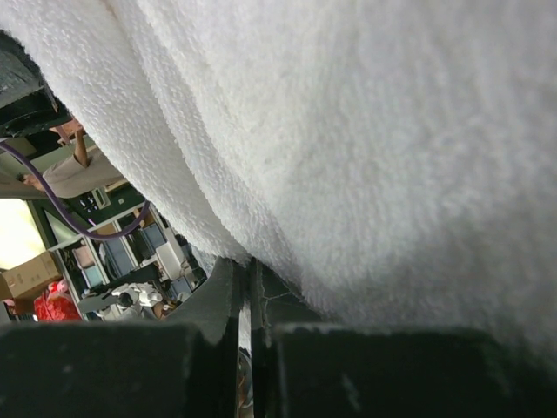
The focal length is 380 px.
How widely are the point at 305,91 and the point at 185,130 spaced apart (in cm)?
4.5

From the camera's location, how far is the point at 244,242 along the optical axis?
11.4cm

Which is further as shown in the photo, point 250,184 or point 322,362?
point 250,184

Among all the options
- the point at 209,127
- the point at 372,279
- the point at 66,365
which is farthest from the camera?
the point at 209,127

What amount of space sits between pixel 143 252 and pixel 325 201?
3.162m

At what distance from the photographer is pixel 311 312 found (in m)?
0.082

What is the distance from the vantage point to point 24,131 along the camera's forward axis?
0.366 m

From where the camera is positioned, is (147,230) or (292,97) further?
(147,230)

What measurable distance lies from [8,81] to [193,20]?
7.2 cm

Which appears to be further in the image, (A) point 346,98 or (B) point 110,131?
(B) point 110,131

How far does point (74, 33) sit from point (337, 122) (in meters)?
0.075

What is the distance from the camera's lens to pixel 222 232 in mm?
123

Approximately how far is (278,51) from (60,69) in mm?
64

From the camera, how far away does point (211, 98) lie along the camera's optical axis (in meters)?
0.092

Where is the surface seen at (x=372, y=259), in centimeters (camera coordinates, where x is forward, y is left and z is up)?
(7.4, -1.8, -1.0)

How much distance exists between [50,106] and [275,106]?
15.24 inches

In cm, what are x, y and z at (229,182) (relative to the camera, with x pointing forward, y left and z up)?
(10.6, 1.4, 0.8)

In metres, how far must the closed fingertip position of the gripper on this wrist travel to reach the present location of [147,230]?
3.116

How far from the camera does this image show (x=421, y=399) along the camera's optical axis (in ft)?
0.102

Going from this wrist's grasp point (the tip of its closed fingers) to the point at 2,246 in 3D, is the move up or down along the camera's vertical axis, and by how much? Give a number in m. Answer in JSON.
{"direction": "down", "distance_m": 0.307}

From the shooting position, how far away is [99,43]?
96mm

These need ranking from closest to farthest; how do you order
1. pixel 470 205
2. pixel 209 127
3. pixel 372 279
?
pixel 470 205 → pixel 372 279 → pixel 209 127

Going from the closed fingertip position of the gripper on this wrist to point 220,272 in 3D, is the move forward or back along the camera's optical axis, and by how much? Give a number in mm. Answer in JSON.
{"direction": "back", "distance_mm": 39}

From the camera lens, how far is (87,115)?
103 millimetres

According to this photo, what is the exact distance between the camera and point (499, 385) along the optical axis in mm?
32

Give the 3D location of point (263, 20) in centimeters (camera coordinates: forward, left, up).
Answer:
(7.0, 0.3, 3.5)

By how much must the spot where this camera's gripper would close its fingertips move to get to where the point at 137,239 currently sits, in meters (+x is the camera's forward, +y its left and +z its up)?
(2.912, 1.171, -0.233)
